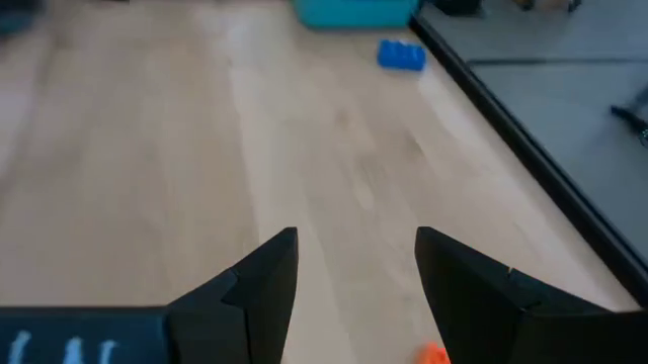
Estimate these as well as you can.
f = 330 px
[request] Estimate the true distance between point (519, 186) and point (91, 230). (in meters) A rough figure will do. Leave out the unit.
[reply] 0.39
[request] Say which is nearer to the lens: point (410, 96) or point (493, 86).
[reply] point (410, 96)
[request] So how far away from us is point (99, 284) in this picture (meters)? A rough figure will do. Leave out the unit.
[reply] 0.22
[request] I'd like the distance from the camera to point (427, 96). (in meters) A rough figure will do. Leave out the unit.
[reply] 0.41
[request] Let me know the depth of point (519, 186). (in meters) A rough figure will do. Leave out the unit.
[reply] 0.34
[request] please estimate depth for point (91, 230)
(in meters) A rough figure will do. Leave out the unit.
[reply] 0.24
